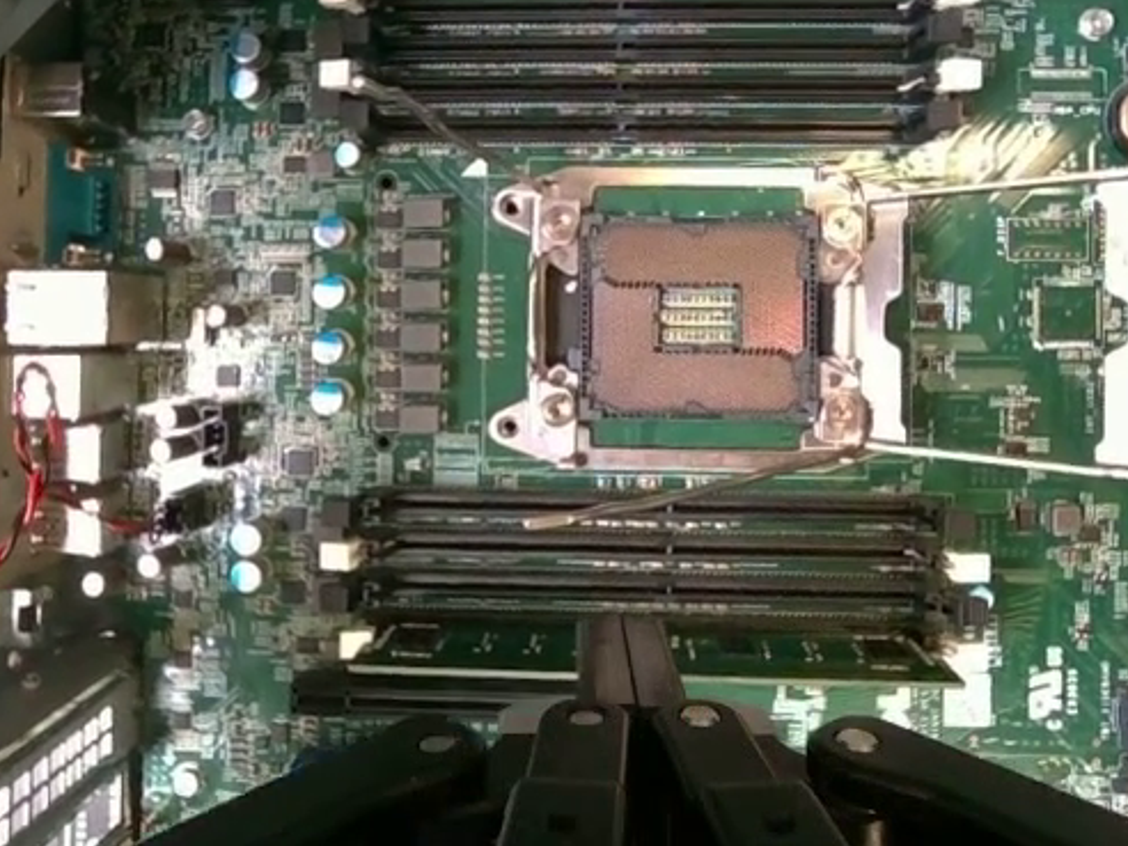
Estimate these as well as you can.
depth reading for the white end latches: 21.2 centimetres
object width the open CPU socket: 8.6 centimetres
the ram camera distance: 20.7 centimetres
